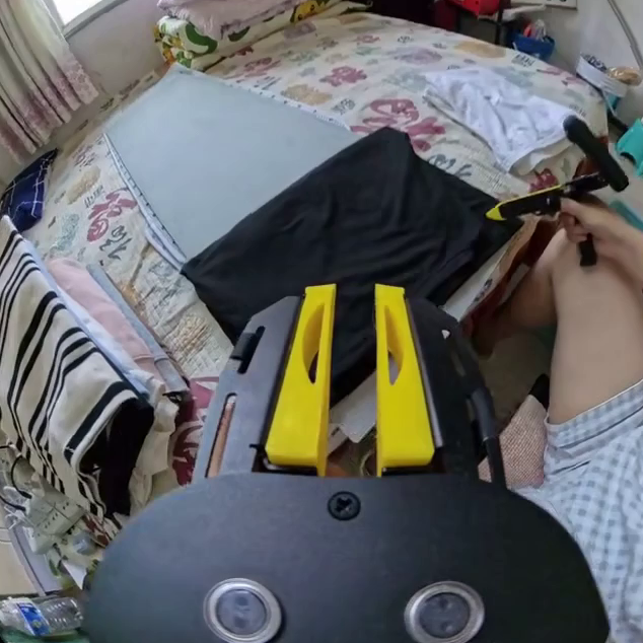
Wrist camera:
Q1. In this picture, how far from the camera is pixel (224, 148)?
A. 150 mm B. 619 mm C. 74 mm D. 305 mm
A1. B.

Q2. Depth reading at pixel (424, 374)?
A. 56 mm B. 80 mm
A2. B.

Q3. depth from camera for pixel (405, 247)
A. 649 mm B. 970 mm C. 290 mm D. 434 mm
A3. D.

